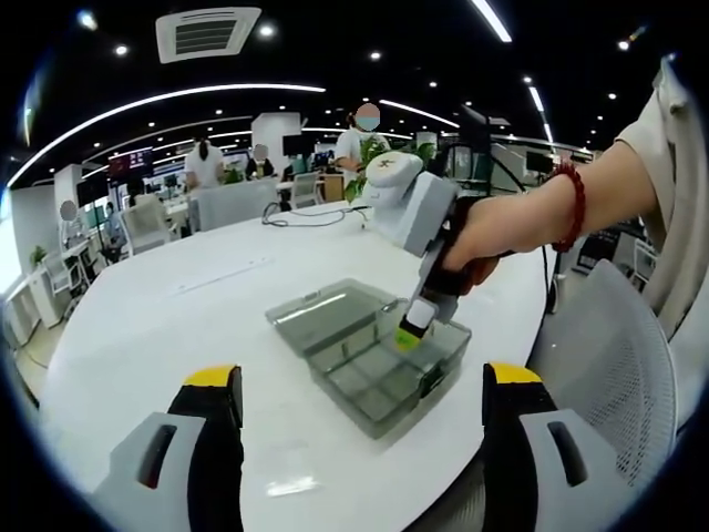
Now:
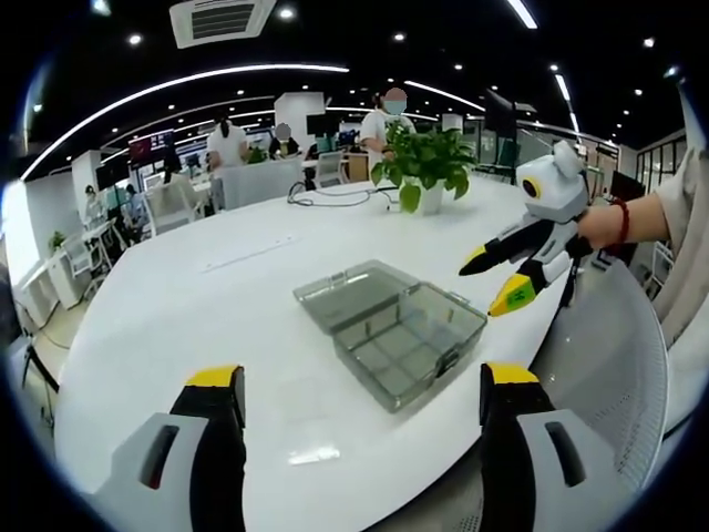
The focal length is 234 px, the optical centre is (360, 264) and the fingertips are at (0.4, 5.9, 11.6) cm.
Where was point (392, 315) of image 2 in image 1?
[370, 334]
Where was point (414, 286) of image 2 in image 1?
[392, 303]
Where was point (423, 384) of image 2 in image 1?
[407, 405]
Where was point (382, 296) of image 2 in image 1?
[359, 315]
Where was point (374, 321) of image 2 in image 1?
[351, 342]
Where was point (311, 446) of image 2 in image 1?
[291, 476]
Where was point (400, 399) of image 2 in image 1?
[382, 424]
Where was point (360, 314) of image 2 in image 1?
[336, 334]
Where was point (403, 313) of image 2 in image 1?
[381, 332]
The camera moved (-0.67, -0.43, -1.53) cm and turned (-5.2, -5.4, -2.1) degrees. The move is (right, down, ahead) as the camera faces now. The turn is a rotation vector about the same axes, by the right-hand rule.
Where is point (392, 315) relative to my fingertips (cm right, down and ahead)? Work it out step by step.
In image 1: (370, 334)
Lens distortion: small
Without the rotation = (370, 334) rotated by (5.2, 5.4, 2.1) degrees = (390, 313)
Parallax in x = 390 - 392 = -2 px, too small to triangulate
Depth by eye ≈ 31.2 cm
Right of the camera ≈ 4.4 cm
Down from the camera ≈ 6.9 cm
Offset = (right, down, depth) - fingertips = (4.4, 6.9, 31.2) - (0.4, 5.9, 11.6) = (4.0, 1.0, 19.6) cm
Between the fingers? no
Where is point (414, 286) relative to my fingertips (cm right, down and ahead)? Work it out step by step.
In image 1: (392, 303)
Lens distortion: small
Without the rotation = (392, 303) rotated by (5.2, 5.4, 2.1) degrees = (413, 283)
Parallax in y = 283 - 286 = -3 px, too small to triangulate
Depth by eye ≈ 32.3 cm
Right of the camera ≈ 7.7 cm
Down from the camera ≈ 3.0 cm
Offset = (right, down, depth) - fingertips = (7.7, 3.0, 32.3) - (0.4, 5.9, 11.6) = (7.3, -2.9, 20.7) cm
Between the fingers? no
